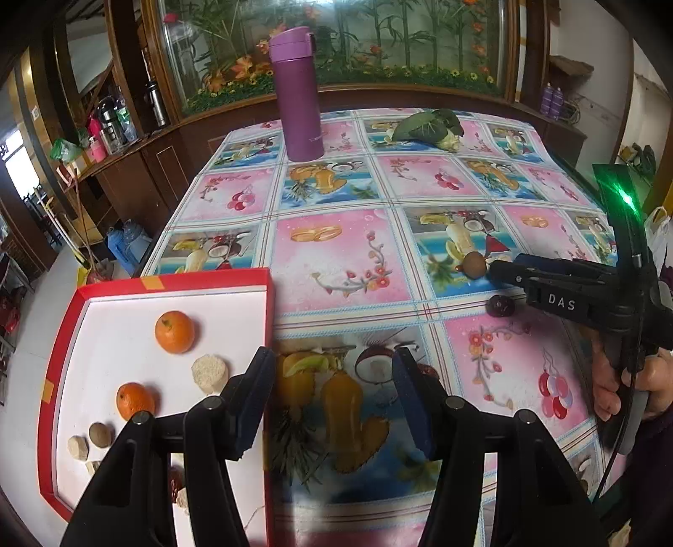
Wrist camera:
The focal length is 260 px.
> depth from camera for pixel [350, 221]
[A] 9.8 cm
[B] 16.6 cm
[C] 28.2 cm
C
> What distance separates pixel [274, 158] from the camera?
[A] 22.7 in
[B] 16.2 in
B
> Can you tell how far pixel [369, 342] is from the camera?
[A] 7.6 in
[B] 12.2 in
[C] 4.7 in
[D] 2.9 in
A
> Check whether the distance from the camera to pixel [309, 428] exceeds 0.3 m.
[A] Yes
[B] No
B
